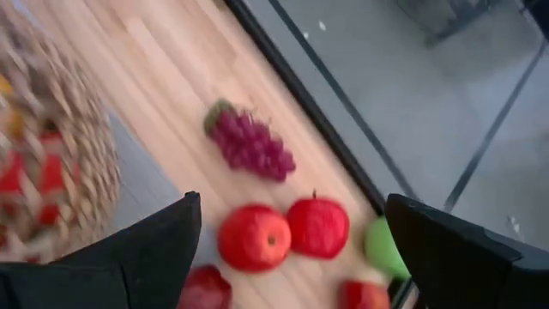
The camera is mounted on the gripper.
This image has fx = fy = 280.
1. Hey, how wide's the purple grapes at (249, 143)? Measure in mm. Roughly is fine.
About 69 mm across.
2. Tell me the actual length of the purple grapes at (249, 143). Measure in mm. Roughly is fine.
around 136 mm
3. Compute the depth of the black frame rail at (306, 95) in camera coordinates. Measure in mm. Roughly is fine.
Looks like 442 mm.
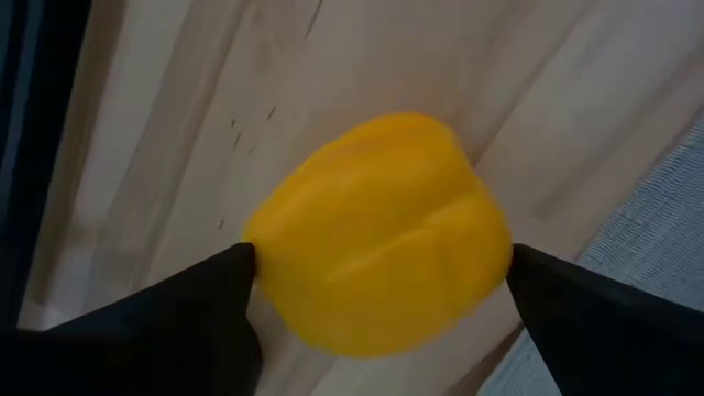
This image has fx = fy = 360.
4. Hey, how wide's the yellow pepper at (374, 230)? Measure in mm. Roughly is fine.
About 73 mm across.
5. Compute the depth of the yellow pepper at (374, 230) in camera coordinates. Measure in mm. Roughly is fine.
Looks like 96 mm.
